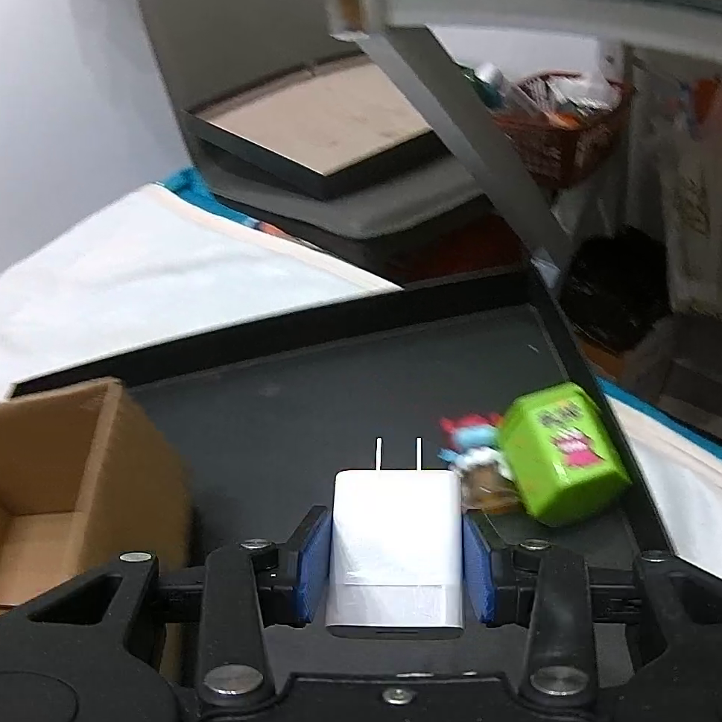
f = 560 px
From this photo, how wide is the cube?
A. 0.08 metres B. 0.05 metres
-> B. 0.05 metres
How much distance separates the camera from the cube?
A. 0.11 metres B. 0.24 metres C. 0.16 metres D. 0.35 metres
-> B. 0.24 metres
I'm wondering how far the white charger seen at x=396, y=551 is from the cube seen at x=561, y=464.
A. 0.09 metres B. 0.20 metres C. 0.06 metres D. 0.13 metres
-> D. 0.13 metres
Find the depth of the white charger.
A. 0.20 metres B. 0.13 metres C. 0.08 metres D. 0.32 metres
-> B. 0.13 metres
